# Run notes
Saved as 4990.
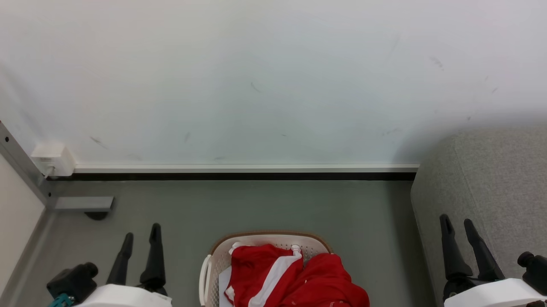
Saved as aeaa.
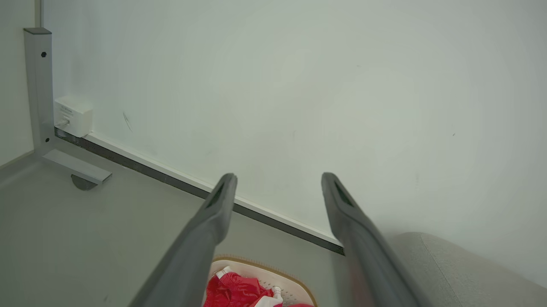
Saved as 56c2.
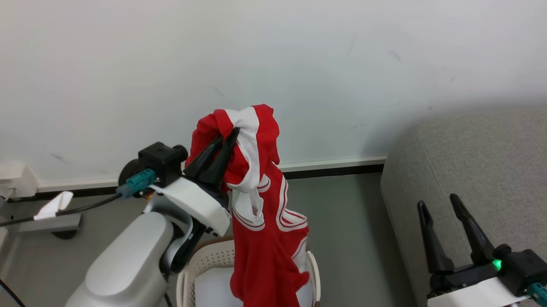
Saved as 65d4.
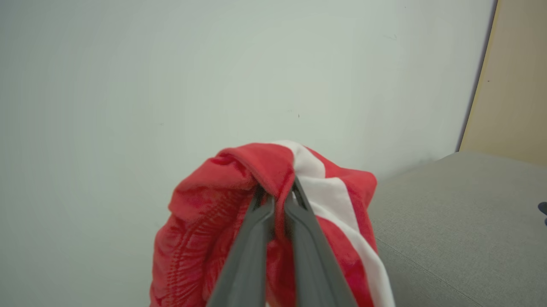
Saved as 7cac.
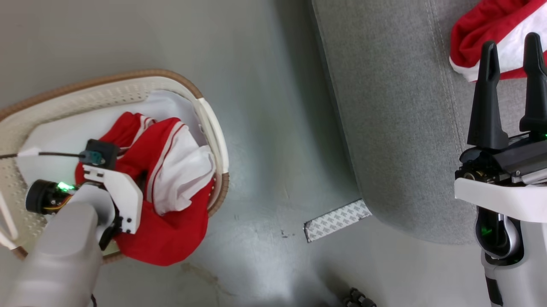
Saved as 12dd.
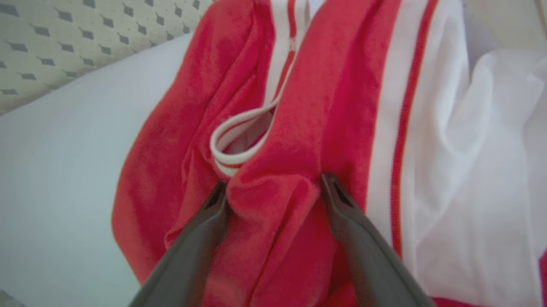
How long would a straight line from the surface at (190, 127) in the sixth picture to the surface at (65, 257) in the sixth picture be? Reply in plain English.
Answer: A string stretched from the surface at (190, 127) in the sixth picture to the surface at (65, 257) in the sixth picture would measure 4.6 inches.
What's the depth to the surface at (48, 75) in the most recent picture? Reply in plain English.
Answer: The distance from the camera to the surface at (48, 75) in the most recent picture is 4.3 inches.
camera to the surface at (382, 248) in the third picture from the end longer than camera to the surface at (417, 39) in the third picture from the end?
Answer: No
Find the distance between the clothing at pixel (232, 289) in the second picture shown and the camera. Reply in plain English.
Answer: In camera coordinates, the clothing at pixel (232, 289) in the second picture shown has a depth of 18.2 inches.
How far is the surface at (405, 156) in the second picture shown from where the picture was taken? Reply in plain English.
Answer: The surface at (405, 156) in the second picture shown has a depth from the camera of 24.8 inches.
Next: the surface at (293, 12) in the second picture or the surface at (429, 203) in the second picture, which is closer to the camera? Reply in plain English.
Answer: Between the surface at (293, 12) in the second picture and the surface at (429, 203) in the second picture, the one that comes first in depth is the surface at (293, 12) in the second picture.
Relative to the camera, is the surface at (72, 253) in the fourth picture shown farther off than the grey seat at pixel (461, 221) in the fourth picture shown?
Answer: No
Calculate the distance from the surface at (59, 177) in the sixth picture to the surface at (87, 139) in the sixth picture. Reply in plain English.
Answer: The surface at (59, 177) in the sixth picture and the surface at (87, 139) in the sixth picture are 1.3 inches apart.
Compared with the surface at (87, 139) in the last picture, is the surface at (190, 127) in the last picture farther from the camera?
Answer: No
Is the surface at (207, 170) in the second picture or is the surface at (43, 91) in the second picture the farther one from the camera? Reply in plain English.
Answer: Comparing how far the surface at (207, 170) in the second picture and the surface at (43, 91) in the second picture are from the camera, the farther is the surface at (207, 170) in the second picture.
